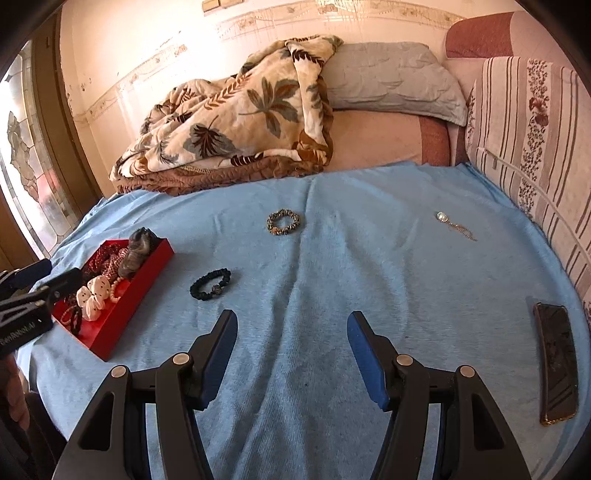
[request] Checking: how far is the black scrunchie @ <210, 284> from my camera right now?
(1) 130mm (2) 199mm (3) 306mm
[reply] 3
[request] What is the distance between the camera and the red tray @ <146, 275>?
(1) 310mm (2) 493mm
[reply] 1
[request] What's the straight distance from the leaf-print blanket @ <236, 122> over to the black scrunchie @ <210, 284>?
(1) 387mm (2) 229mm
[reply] 1
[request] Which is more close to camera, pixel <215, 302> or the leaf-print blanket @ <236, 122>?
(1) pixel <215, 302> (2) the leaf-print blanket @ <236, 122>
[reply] 1
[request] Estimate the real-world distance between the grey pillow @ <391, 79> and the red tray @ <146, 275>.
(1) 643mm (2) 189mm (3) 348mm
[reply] 1
